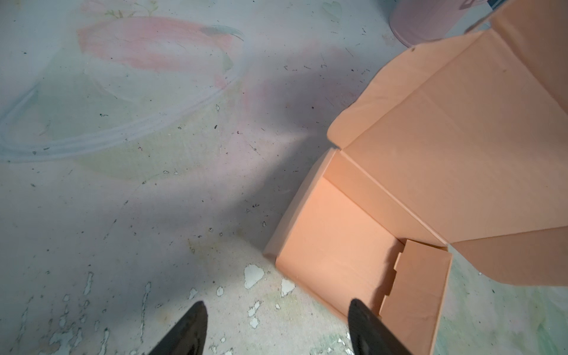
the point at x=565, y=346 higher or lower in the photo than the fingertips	lower
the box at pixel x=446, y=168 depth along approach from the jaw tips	7.2 centimetres
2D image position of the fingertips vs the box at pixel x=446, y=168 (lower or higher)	lower
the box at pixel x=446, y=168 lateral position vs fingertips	12.4 centimetres to the right
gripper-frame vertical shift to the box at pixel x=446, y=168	3.9 centimetres up
